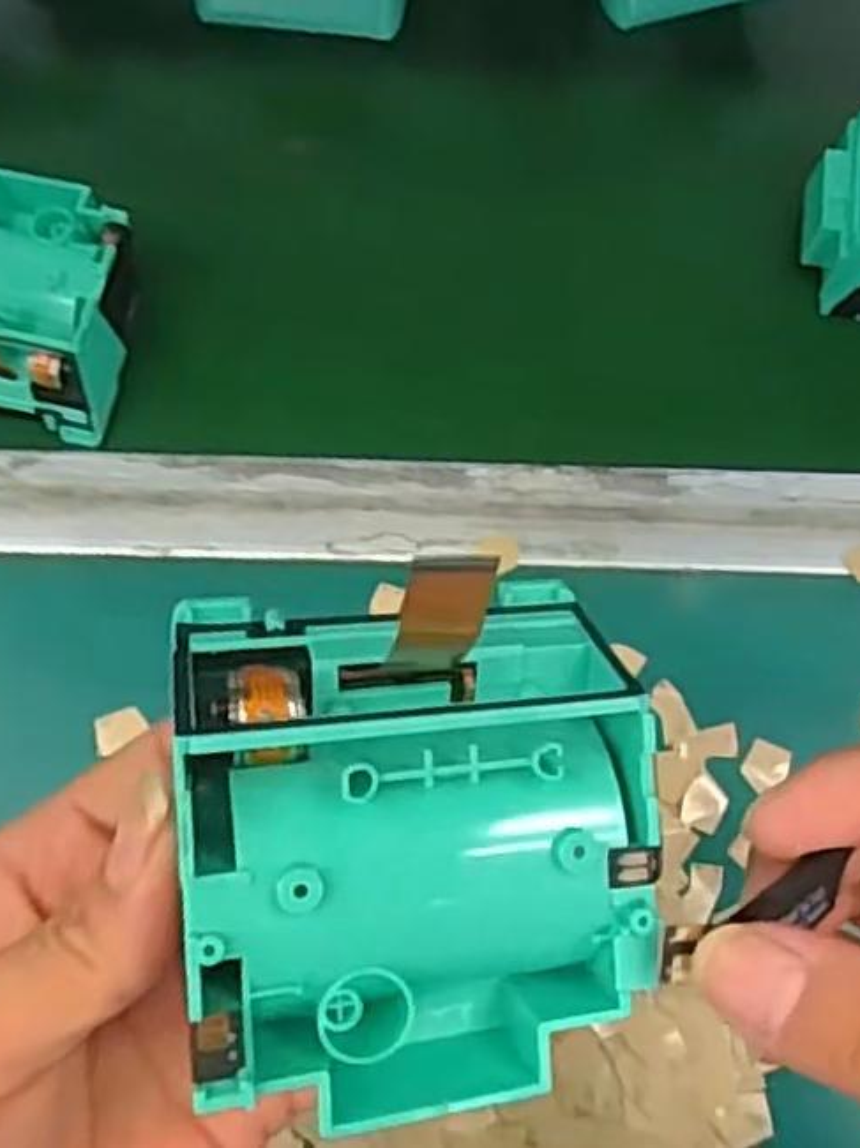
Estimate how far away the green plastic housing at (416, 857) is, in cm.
19.3
